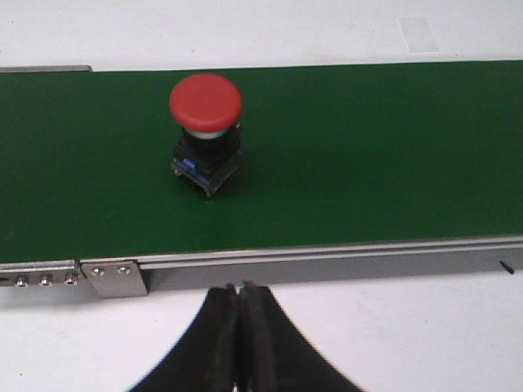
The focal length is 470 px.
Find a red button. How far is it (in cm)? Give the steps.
Position in the image: (205, 100)
Edge pixels: (169, 103), (241, 103)
Size in pixels = 241 - 169 = 72 px
Actual size ~ 3.8 cm
Distance from the camera = focal length * actual size / size in pixels = 470 * 3.8 / 72 = 24.8 cm
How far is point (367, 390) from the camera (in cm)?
32.7
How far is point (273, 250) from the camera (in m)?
0.296
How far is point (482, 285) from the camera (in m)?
0.367
